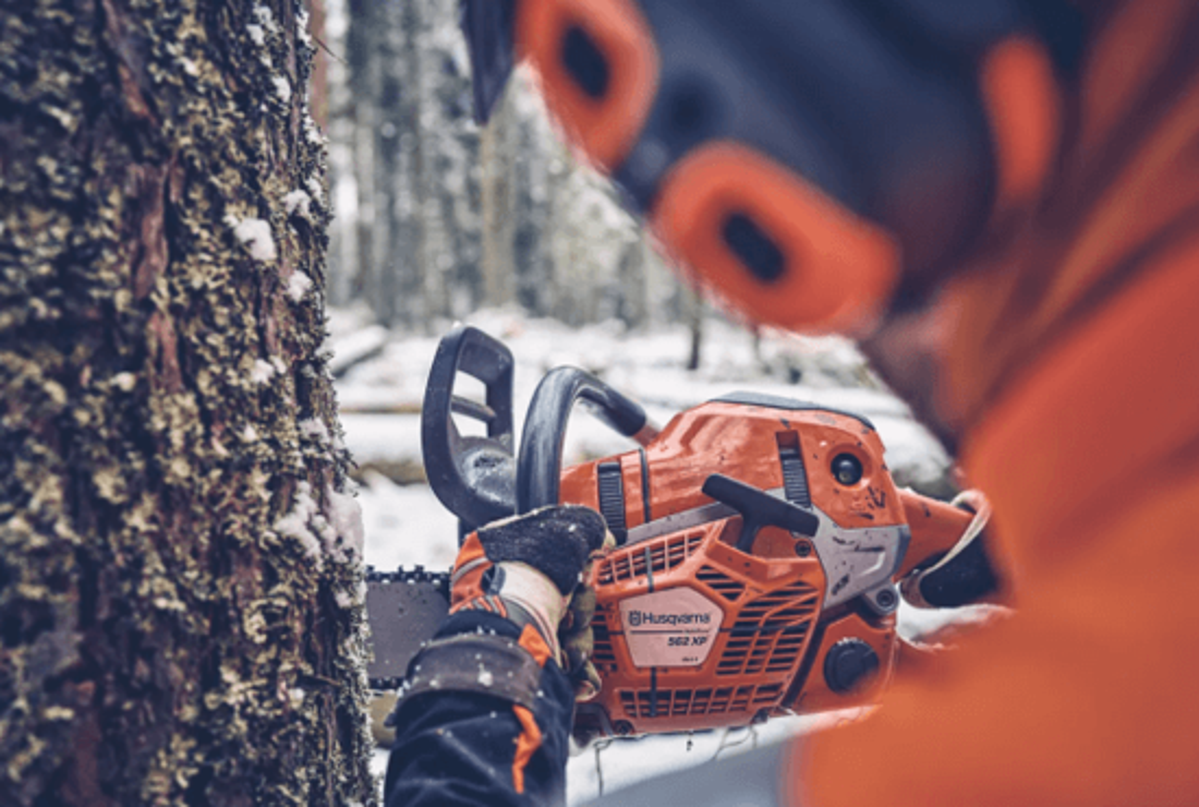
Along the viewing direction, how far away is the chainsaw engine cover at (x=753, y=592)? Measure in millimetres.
The camera is 548 mm from the chainsaw engine cover at (x=753, y=592).
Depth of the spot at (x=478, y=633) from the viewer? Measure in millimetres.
Maybe 401 mm.
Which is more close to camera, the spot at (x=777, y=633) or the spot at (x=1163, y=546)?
The spot at (x=1163, y=546) is in front.
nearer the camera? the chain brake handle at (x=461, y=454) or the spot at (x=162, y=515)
The spot at (x=162, y=515) is nearer.
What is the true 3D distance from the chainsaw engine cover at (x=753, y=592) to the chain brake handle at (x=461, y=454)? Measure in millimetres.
Approximately 213 mm.
